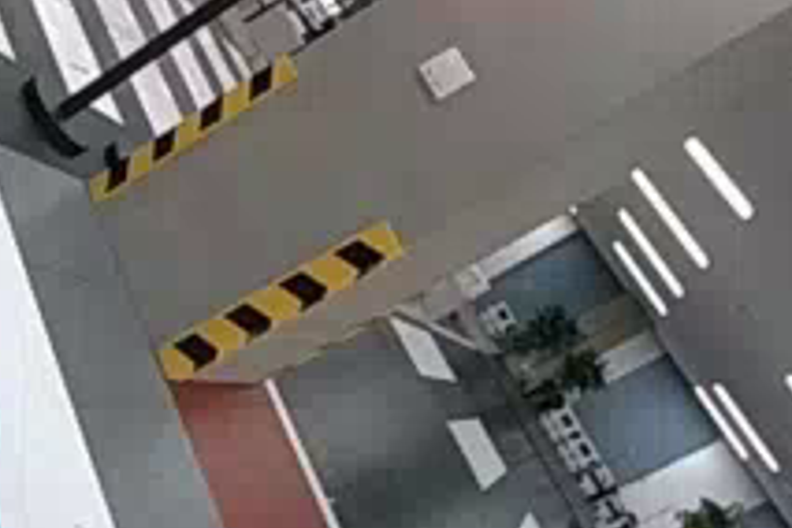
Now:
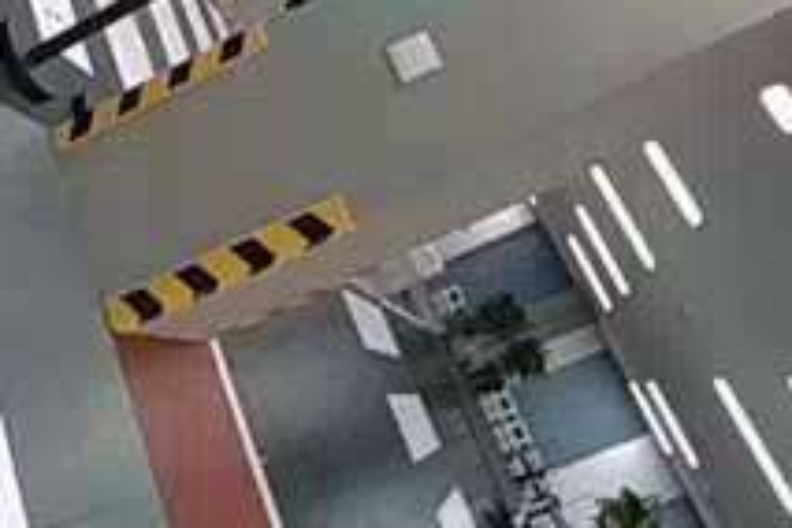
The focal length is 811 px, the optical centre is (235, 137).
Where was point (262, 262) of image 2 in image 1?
[313, 295]
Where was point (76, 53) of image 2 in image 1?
[104, 104]
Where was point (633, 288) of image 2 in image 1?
[688, 289]
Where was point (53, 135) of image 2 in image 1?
[90, 188]
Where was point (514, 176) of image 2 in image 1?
[559, 186]
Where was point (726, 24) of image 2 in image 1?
[764, 7]
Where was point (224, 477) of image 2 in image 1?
[295, 522]
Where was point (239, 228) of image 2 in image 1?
[288, 263]
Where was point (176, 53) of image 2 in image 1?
[202, 96]
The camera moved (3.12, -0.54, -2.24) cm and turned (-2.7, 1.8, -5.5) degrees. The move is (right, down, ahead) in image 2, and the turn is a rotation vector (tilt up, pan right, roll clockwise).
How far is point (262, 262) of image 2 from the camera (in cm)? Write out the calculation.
Same point in image 1: (313, 295)
Lens distortion: small
With the camera's turn undone = (313, 295) rotated by (2.7, -1.8, 5.5) degrees = (273, 261)
Disparity in x = 273 - 262 = 11 px
Pixels from centre = 273 - 235 = 38 px
Depth = (focal length * move right - pixels from centre * move ahead) / disparity = (811 * 3.12 - 38 * (-2.24)) / 11 = (2530.32 - (-85.12)) / 11 = 2615.44 / 11 = 237.8 cm
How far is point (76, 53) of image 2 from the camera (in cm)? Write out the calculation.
Same point in image 1: (104, 104)
Lens distortion: small
With the camera's turn undone = (104, 104) rotated by (2.7, -1.8, 5.5) degrees = (83, 52)
Disparity in x = 83 - 76 = 7 px, too small to triangulate
Depth: about 332.5 cm
